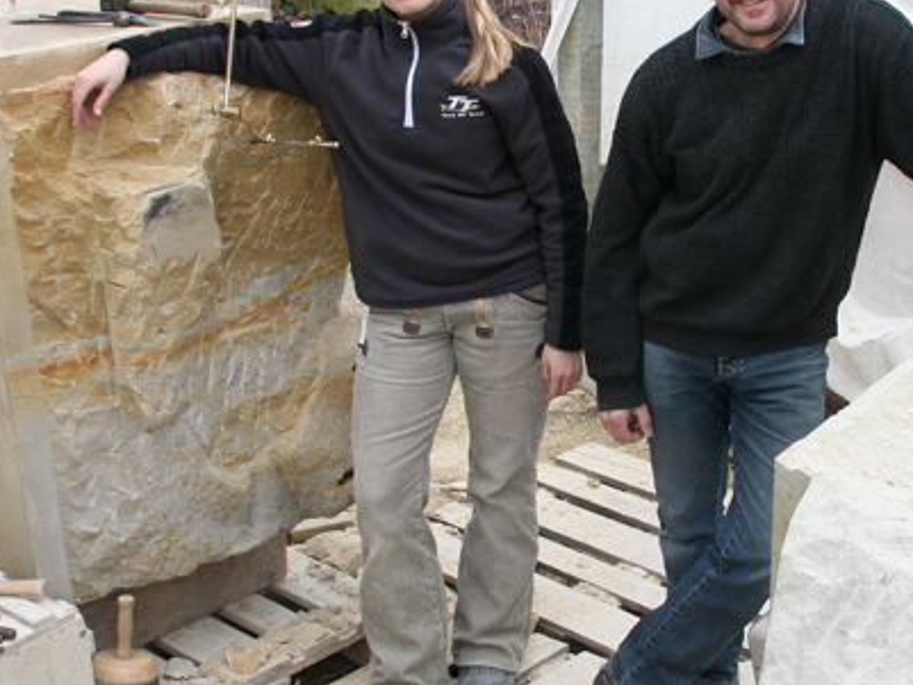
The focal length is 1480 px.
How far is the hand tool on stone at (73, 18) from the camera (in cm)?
312.2
